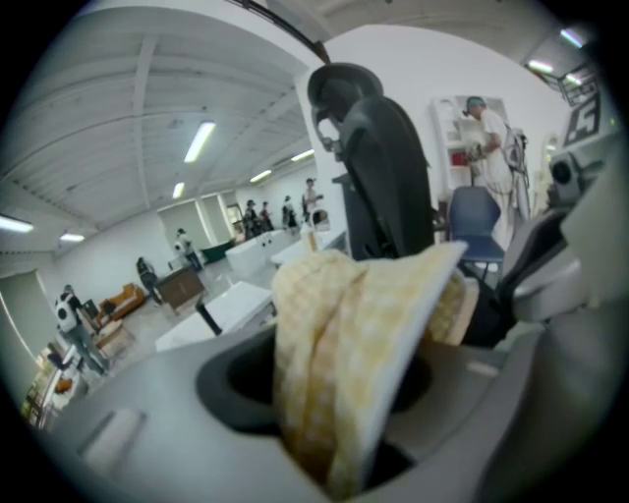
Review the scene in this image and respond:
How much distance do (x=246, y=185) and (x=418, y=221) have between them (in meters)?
5.670

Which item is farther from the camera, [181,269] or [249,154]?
[249,154]

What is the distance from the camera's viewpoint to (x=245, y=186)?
183.92 inches

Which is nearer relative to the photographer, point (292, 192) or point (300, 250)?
point (300, 250)

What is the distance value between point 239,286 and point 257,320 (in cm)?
37.0

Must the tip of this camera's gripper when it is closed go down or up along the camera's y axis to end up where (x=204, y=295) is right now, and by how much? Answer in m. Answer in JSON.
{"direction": "down", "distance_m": 0.840}

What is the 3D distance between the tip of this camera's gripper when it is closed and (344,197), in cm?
101.6

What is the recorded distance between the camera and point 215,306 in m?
0.778

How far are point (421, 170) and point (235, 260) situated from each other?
11.333ft

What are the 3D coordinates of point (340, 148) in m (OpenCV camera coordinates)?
(0.057, -0.233, 0.293)

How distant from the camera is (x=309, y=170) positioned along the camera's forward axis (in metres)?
4.744

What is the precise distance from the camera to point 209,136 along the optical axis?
1916 mm

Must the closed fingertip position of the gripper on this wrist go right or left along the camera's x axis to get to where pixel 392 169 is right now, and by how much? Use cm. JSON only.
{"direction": "right", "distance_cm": 8.8}

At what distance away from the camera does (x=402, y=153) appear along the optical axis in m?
0.135

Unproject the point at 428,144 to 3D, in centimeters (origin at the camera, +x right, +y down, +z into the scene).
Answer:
(146.9, -138.5, 137.9)

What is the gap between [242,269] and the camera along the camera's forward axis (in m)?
3.011

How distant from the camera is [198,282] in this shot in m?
2.413

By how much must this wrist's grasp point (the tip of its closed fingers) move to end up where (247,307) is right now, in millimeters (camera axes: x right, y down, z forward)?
(-363, 241, 595)

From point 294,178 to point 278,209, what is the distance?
4.055ft

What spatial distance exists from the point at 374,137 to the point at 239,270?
11.536 feet

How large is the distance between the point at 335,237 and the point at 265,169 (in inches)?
178.99

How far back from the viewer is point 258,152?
3.492 meters

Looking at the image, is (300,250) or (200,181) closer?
(300,250)

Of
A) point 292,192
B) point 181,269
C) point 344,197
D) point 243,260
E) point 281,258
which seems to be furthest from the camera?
point 292,192

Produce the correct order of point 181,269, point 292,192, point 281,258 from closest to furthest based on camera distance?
point 281,258 → point 181,269 → point 292,192

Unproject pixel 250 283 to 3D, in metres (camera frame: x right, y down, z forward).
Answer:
(-1.263, 0.616, 2.700)

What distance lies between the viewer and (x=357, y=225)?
1.021 m
